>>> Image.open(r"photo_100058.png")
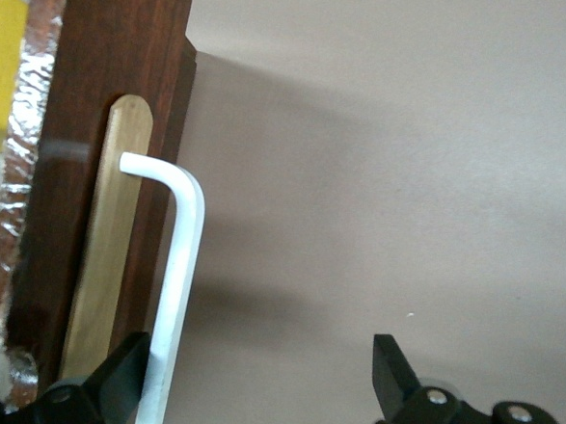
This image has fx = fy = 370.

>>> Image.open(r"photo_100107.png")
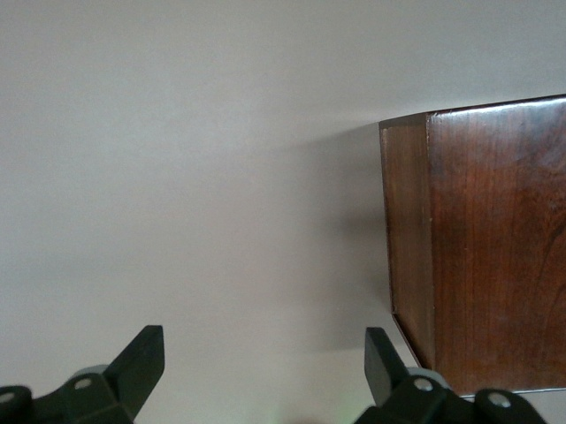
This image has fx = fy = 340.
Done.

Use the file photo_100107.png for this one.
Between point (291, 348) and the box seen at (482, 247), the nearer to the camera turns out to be the box seen at (482, 247).
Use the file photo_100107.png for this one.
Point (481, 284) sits 38.4 centimeters from the camera.
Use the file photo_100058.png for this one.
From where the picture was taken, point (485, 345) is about 26.4 centimeters away.
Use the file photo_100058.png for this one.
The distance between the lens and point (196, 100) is 28.6 centimeters.
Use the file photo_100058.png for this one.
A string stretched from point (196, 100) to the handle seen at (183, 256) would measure 18.3 centimeters.
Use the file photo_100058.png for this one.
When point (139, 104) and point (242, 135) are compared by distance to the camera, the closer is point (139, 104).
